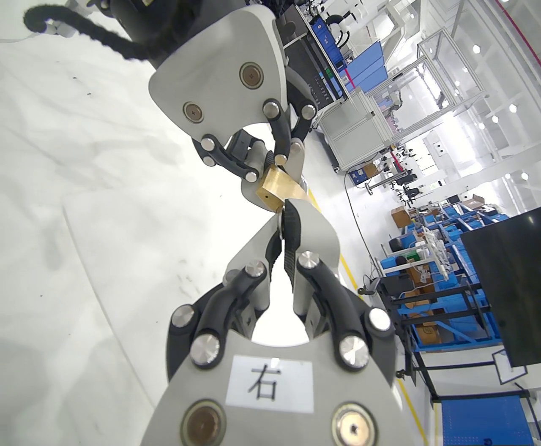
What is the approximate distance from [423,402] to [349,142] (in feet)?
11.212

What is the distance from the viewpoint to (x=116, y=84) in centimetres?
23.6

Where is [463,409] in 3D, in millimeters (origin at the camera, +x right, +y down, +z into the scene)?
(2334, 2481, 2211)

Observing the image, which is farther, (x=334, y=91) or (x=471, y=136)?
(x=471, y=136)

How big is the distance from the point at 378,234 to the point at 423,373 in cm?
188.7

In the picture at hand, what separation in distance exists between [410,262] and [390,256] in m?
0.480

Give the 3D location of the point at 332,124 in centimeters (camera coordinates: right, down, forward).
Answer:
(80.4, -121.3, 282.1)

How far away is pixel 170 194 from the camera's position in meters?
0.238

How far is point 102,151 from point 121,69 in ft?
0.449

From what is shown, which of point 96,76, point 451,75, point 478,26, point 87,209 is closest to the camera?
point 87,209

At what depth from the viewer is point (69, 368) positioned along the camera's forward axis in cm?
12.7

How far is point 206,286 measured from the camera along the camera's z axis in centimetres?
22.7

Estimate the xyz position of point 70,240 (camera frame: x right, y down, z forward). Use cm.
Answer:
(-17.1, 2.4, 15.6)

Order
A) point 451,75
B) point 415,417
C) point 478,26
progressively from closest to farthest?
point 415,417, point 451,75, point 478,26

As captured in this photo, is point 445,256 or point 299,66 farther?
point 299,66

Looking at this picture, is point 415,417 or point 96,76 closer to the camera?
point 96,76

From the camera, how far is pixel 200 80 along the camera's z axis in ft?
0.334

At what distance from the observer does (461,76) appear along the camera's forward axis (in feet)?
7.032

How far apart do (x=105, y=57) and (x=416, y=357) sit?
3.316m

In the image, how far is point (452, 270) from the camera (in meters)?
2.140

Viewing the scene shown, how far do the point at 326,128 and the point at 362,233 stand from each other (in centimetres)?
154.3

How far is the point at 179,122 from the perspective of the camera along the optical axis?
117 mm

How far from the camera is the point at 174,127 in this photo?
0.910 feet
